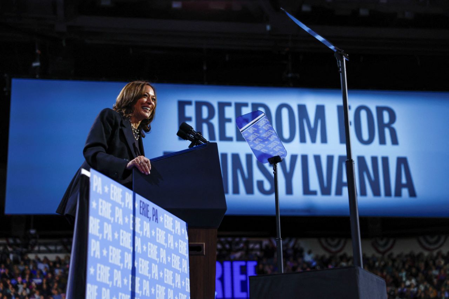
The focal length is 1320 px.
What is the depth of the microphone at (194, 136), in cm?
741.8
